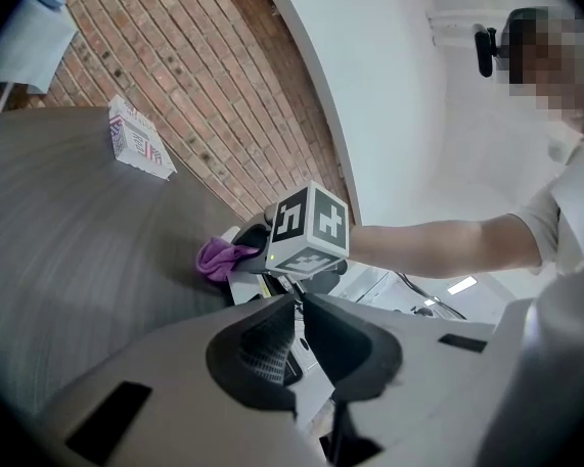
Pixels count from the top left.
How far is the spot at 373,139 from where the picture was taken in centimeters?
75.8 centimeters
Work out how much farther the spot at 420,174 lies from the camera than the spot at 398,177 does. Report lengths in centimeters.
22.7 centimeters
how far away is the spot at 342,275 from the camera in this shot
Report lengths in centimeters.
154.4 centimeters
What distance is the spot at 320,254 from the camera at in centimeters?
14.6 centimeters
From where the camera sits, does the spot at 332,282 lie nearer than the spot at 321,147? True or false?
False
